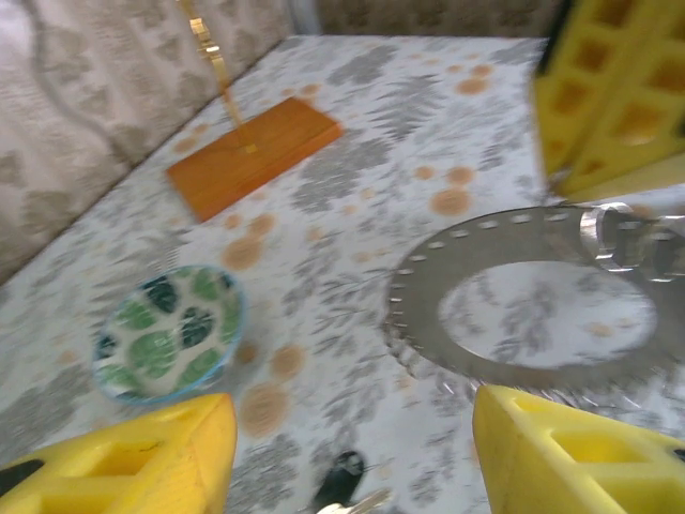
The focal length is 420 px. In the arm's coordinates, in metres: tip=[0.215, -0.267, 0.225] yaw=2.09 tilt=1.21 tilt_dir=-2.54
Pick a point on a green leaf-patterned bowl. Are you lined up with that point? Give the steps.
Green leaf-patterned bowl: at (169, 337)
Spot straight below the gripper: below the picture
Gap right in the picture ≈ -0.206 m
Gap up in the picture ≈ 0.162 m
Picture right, in the arm's axes = (cos(yaw), sin(yaw)) = (cos(2.09), sin(2.09)) = (-0.496, 0.868)
Picture up, in the arm's axes = (-sin(yaw), cos(yaw)) = (-0.868, -0.496)
Move = gap right × picture right + gap up × picture up = -0.206 × (-0.496, 0.868) + 0.162 × (-0.868, -0.496) = (-0.038, -0.259) m
New position = tip + move = (0.215, -0.267) + (-0.038, -0.259) = (0.177, -0.526) m
Distance to move = √((-0.038)² + (-0.259)²) = 0.262 m
Lined up (within 0.02 m)? 0.262 ≥ 0.02, so no
